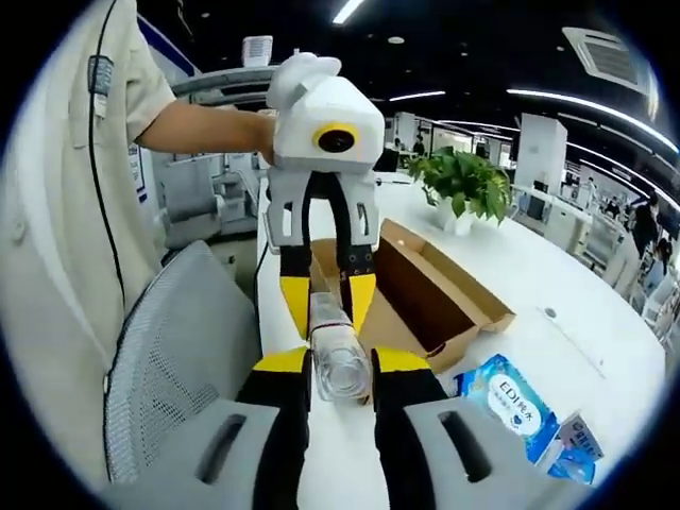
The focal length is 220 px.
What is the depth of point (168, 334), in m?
0.182
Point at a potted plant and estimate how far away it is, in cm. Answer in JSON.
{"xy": [463, 188], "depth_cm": 59.4}
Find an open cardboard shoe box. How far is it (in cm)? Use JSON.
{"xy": [436, 298], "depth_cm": 31.0}
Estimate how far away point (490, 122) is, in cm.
413.3
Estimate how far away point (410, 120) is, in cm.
521.5
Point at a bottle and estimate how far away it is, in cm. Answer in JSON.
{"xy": [334, 332], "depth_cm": 12.4}
